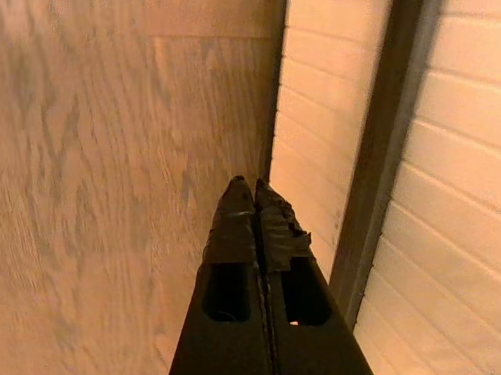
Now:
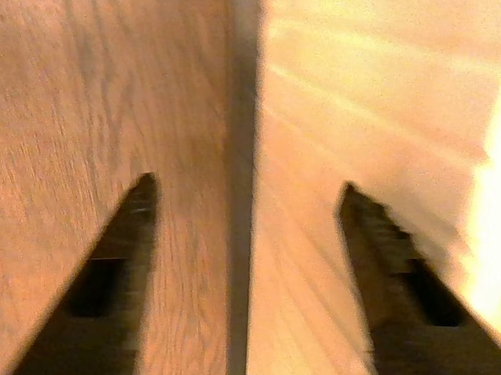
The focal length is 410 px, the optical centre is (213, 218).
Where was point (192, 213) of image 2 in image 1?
[146, 250]
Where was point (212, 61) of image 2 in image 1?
[169, 87]
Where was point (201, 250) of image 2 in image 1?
[157, 289]
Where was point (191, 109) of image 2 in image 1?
[145, 138]
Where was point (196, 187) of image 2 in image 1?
[151, 223]
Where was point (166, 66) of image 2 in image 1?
[116, 91]
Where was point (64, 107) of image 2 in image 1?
out of view
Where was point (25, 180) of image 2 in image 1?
out of view
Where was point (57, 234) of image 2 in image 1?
out of view
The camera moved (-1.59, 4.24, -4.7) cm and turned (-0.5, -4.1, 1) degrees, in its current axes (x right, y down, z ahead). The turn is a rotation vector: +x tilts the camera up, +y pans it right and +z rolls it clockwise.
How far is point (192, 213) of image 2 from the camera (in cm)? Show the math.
In image 1: (146, 250)
Lens distortion: small
Without the rotation = (146, 250) rotated by (0.5, 4.1, -1) degrees = (176, 247)
Parallax in y = 247 - 213 = 34 px
Pixels from centre = 247 - 218 = 29 px
Depth = (focal length * move down - pixels from centre * move ahead) / parallax = (410 * 4.24 - 29 * (-4.7)) / 34 = (1738.4 - (-136.3)) / 34 = 1874.7 / 34 = 55.1 cm
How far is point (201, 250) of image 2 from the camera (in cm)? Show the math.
In image 1: (157, 289)
Lens distortion: small
Without the rotation = (157, 289) rotated by (0.5, 4.1, -1) degrees = (188, 286)
Parallax in y = 286 - 250 = 36 px
Pixels from centre = 286 - 218 = 68 px
Depth = (focal length * move down - pixels from centre * move ahead) / parallax = (410 * 4.24 - 68 * (-4.7)) / 36 = (1738.4 - (-319.6)) / 36 = 2058 / 36 = 57.2 cm
